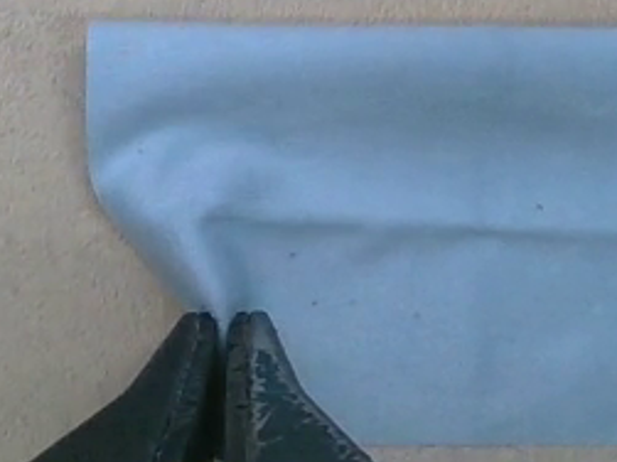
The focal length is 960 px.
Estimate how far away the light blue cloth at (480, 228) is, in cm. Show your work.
Actual size ~ 7.0 cm
Endpoints: (478, 442), (483, 27)
Size in pixels = sqrt((483 - 478)**2 + (442 - 27)**2) = 415 px
Distance from the camera = focal length * actual size / size in pixels = 960 * 7.0 / 415 = 16.2 cm
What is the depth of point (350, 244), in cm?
15.9
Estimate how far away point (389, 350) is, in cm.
15.9
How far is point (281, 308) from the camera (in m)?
0.16
